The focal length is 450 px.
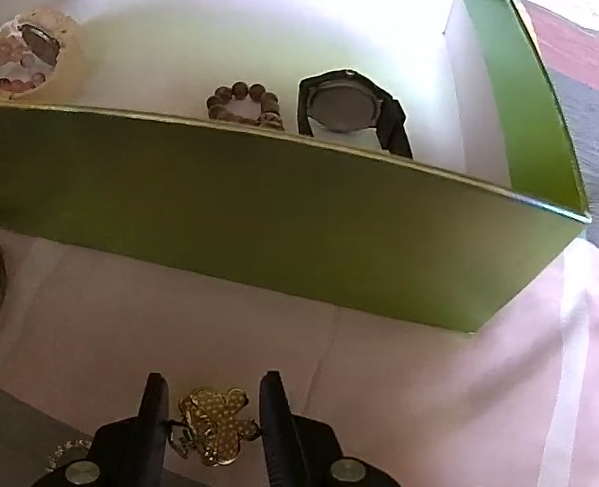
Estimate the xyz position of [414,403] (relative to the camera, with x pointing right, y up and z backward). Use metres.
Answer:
(0.039, -0.051, -0.138)

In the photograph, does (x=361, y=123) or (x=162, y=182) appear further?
(x=361, y=123)

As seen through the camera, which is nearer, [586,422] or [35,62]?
[586,422]

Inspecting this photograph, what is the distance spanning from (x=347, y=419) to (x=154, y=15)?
24.5cm

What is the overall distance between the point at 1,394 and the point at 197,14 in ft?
0.754

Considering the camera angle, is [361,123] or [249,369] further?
[361,123]

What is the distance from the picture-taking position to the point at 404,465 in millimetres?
127

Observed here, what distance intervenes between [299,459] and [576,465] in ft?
0.402

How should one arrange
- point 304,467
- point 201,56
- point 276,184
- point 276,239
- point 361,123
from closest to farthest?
1. point 304,467
2. point 276,184
3. point 276,239
4. point 361,123
5. point 201,56

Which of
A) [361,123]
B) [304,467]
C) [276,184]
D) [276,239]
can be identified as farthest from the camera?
[361,123]

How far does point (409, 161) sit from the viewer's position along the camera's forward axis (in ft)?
0.311

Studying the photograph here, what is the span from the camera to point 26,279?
144 mm

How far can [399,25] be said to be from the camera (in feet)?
0.841

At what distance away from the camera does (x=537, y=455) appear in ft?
0.431

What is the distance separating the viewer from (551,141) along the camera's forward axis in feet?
0.385

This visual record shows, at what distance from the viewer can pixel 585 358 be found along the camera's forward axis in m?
0.152

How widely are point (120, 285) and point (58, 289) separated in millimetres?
24

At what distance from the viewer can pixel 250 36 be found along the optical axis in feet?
0.767

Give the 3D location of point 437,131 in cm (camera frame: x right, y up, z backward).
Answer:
(6.7, 5.3, -20.6)

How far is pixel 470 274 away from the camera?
0.123 meters

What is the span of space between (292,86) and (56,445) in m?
0.184

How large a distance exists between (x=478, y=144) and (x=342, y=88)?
6.3cm

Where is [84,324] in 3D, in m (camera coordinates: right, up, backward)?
(-0.072, -0.027, -0.139)
